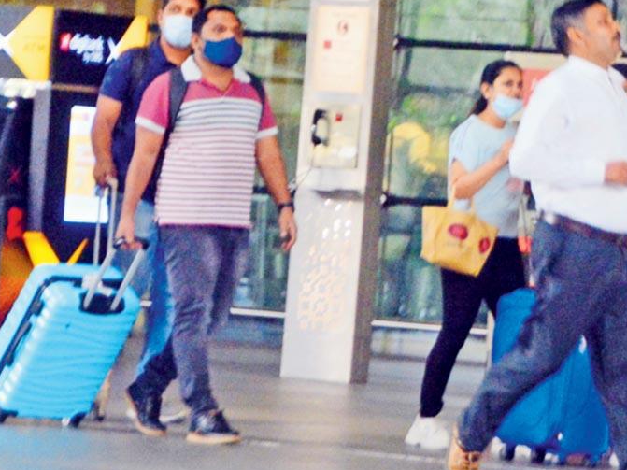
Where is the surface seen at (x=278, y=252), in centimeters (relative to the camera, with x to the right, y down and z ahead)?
(-25, 13, 2894)

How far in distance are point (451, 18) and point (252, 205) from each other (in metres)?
2.26

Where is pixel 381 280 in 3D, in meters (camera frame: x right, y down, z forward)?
(0.49, 0.33, 28.52)

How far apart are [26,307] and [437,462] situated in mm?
1862

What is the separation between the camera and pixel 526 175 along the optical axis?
12.9 meters

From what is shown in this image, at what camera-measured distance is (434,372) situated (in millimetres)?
15939

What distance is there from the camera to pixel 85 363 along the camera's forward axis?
51.6ft

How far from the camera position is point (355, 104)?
22640mm

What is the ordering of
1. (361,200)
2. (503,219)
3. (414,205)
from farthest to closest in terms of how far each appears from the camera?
(414,205)
(361,200)
(503,219)

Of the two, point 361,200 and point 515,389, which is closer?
point 515,389

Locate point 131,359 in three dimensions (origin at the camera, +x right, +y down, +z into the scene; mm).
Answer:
(-1113, 759, 23999)

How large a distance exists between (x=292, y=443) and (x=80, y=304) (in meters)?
1.08

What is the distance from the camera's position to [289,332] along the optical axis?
22.8 metres

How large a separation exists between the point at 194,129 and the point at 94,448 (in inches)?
55.5

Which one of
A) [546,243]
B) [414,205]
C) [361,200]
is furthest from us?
[414,205]

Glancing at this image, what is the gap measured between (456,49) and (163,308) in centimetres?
1272

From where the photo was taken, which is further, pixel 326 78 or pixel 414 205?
pixel 414 205

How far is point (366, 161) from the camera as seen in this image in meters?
22.6

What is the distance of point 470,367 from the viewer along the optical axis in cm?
2680

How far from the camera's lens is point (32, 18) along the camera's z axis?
22.6 m

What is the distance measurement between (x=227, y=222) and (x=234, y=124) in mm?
405

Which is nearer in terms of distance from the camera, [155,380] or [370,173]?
[155,380]

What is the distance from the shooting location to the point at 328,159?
22.7 meters
